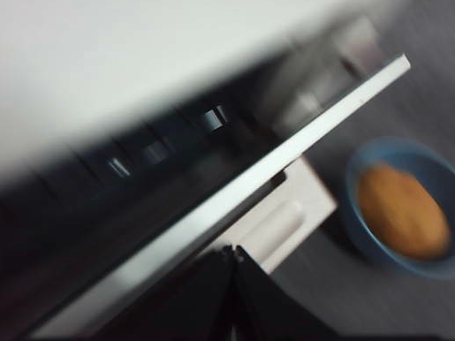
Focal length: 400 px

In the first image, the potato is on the right.
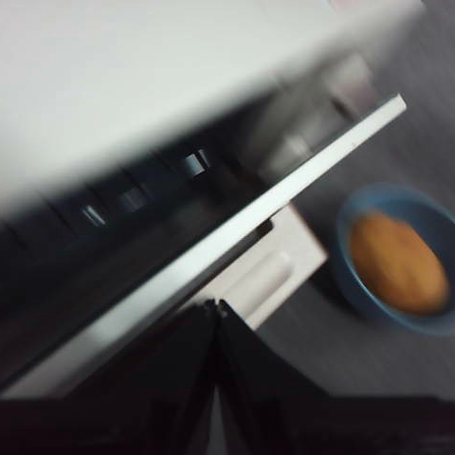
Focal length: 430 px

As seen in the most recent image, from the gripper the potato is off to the right.
